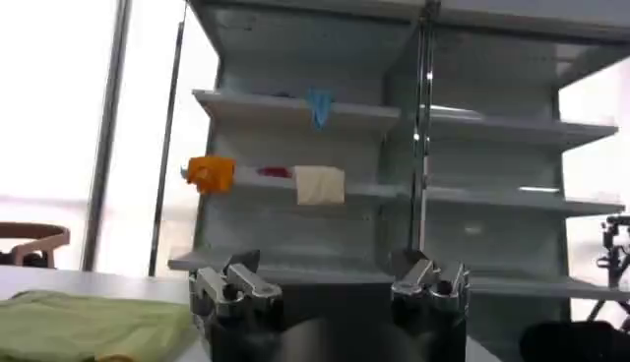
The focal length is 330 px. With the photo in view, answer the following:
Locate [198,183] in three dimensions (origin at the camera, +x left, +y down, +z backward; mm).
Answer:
(476, -15, -1287)

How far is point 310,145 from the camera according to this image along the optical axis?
1.712 meters

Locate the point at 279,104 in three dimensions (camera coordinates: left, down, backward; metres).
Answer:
(0.168, -0.347, -1.374)

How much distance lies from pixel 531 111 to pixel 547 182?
0.389 meters

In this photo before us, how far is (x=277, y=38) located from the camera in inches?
61.47

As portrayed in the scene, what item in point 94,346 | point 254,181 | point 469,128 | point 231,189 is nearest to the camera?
point 94,346

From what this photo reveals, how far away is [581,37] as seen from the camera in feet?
4.543

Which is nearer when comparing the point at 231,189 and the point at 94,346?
the point at 94,346

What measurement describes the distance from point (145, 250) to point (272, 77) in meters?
1.208

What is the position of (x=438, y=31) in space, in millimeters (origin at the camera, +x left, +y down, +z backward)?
(-505, -655, -1368)

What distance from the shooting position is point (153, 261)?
1168mm

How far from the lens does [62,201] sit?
188.5 centimetres

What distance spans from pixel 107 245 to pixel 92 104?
841 millimetres

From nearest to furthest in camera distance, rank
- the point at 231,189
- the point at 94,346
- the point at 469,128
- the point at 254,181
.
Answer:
the point at 94,346 < the point at 254,181 < the point at 469,128 < the point at 231,189

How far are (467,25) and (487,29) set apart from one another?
0.326ft

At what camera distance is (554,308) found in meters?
1.592

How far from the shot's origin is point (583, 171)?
1.778m

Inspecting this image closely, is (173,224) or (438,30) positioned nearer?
(438,30)

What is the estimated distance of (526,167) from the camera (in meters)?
1.707

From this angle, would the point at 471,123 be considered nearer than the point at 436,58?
Yes

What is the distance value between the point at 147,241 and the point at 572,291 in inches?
82.70

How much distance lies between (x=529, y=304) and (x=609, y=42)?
123.0cm

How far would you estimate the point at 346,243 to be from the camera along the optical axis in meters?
1.657
